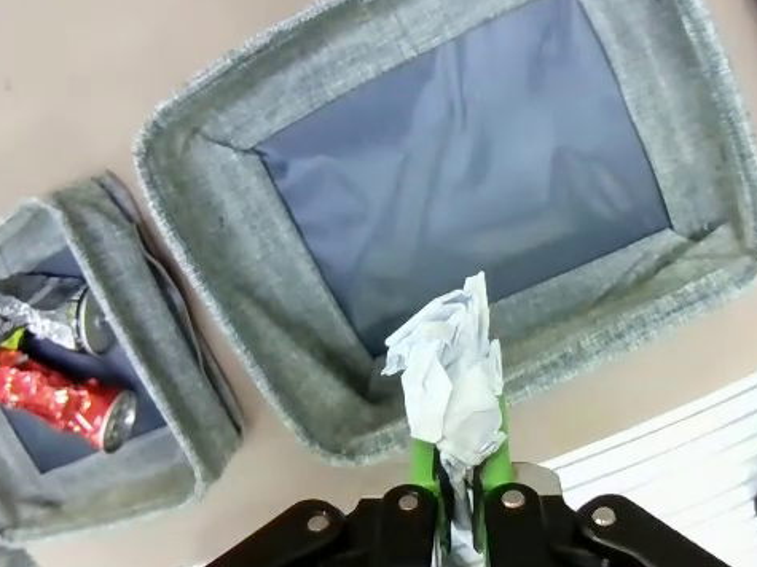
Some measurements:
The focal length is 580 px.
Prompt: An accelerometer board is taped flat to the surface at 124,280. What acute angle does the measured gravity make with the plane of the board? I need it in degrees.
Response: About 6°

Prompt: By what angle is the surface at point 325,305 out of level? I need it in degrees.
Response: About 27°

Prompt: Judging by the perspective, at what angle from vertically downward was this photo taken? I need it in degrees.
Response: About 19°

